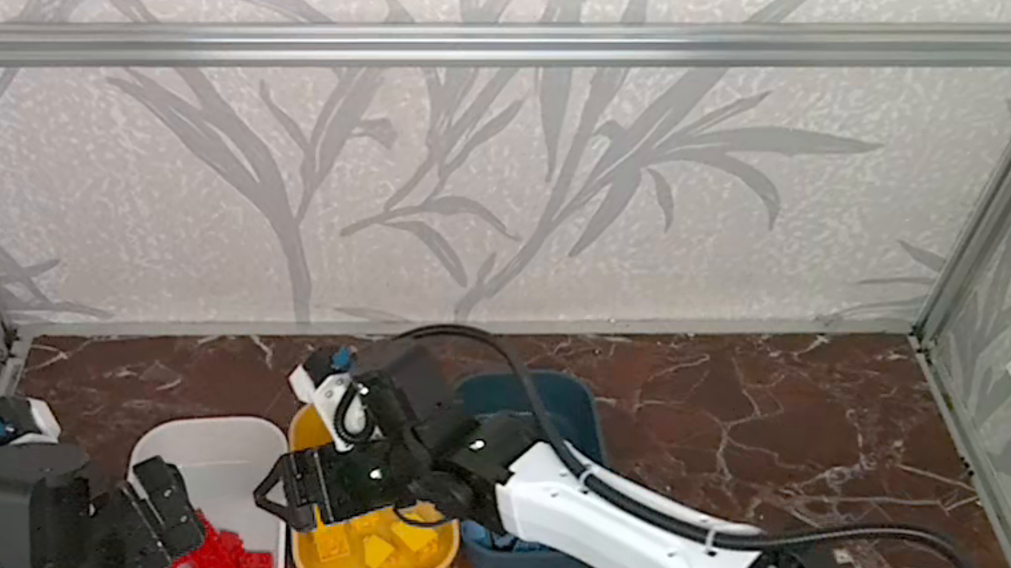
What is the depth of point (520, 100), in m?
1.036
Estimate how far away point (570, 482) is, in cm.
65.9
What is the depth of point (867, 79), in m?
1.018
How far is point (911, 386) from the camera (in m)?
1.182
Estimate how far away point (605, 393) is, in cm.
117.0
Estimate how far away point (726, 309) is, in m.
1.265
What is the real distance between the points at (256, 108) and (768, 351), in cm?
67.8
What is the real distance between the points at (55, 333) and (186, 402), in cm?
21.9
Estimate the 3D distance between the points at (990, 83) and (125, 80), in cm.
89.5
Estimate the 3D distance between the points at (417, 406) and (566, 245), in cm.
52.9
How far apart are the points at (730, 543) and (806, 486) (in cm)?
55.5
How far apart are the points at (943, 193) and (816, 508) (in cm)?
40.0
